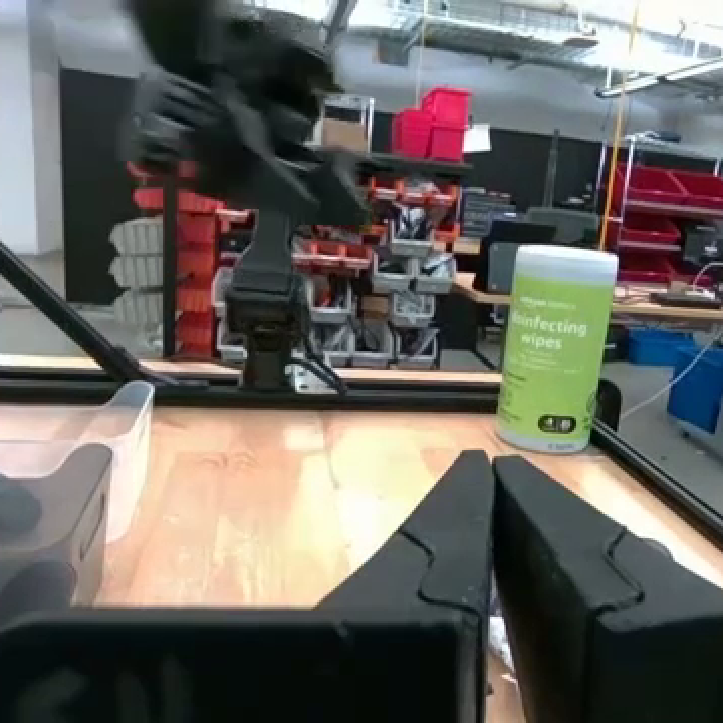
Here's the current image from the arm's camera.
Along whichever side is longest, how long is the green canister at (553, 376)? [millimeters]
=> about 211mm
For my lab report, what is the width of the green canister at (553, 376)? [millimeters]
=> about 101mm
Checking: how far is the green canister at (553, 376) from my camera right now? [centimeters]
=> about 67.7cm
